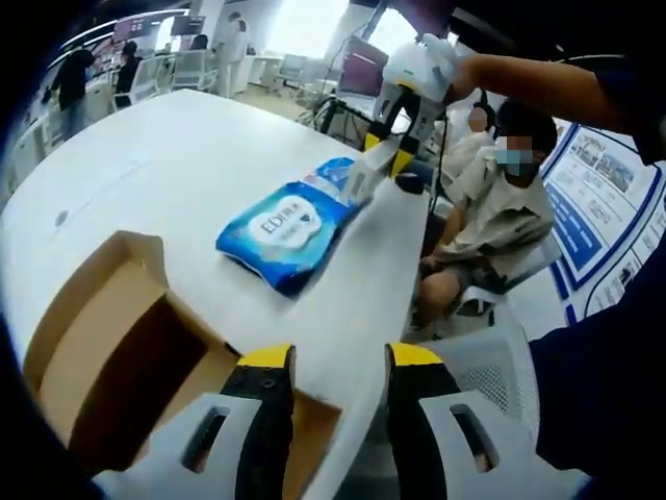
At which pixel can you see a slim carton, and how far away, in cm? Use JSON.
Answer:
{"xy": [366, 172], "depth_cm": 24.0}

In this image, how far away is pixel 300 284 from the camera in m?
0.271

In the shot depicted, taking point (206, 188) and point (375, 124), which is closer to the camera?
point (375, 124)

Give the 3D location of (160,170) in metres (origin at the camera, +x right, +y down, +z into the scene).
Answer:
(-0.352, -0.152, 0.300)

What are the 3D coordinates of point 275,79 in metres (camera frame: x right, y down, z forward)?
(-1.297, -3.302, 3.232)

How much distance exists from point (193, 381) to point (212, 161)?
1.278ft

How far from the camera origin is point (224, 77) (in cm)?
212.2

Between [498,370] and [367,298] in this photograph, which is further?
[367,298]

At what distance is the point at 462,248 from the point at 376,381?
66.8cm

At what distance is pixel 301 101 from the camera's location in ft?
6.799

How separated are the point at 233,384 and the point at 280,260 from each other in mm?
182

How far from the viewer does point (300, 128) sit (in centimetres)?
59.6

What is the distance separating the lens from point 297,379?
0.197 metres

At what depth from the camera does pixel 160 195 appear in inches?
10.56

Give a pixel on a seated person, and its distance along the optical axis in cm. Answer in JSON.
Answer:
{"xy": [494, 224], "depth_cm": 60.3}

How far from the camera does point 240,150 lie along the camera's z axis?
419 millimetres

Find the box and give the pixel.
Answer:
(125, 354)

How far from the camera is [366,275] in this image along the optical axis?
1.054ft

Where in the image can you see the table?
(156, 177)

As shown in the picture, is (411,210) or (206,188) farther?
(411,210)

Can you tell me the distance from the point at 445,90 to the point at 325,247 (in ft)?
0.810

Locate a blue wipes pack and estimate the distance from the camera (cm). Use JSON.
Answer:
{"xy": [286, 224], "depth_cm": 27.7}
